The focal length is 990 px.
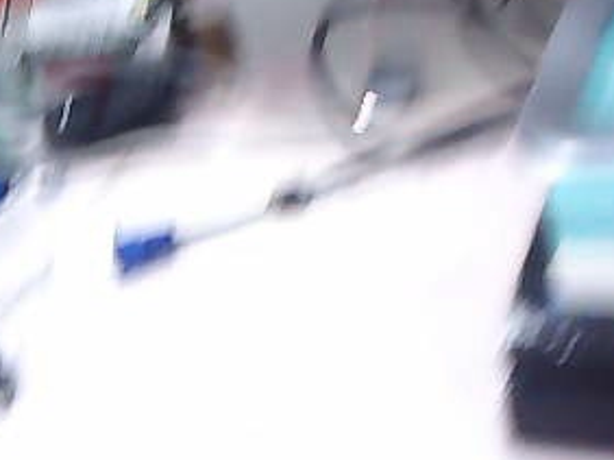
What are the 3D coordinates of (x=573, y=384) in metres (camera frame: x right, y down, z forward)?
(0.097, 0.057, 0.373)

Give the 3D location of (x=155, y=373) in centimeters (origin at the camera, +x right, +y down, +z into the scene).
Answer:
(-7.7, 7.3, 49.8)

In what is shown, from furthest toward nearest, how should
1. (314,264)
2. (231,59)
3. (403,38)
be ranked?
(231,59) → (403,38) → (314,264)

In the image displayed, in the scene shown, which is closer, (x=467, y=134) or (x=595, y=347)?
(x=595, y=347)

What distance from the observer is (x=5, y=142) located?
740 millimetres

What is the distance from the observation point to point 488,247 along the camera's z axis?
0.50 metres

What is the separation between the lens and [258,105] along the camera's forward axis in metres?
0.69

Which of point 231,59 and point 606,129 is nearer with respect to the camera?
point 606,129

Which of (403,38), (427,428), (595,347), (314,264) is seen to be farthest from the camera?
(403,38)

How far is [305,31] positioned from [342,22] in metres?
0.03

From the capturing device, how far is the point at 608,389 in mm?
368

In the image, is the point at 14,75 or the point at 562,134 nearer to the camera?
the point at 562,134

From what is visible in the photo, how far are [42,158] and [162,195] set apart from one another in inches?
5.16

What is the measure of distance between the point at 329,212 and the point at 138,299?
0.12m

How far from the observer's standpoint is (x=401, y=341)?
1.525 feet

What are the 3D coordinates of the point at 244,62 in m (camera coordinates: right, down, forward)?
(-0.046, -0.122, 0.733)

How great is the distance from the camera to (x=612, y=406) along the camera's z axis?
367 mm

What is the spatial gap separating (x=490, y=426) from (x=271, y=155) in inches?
11.19

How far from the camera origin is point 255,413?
17.87 inches

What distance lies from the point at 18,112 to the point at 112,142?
0.332 ft

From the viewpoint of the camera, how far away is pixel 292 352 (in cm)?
48.1

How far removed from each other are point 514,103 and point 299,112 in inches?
5.78

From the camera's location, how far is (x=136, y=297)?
0.56 meters
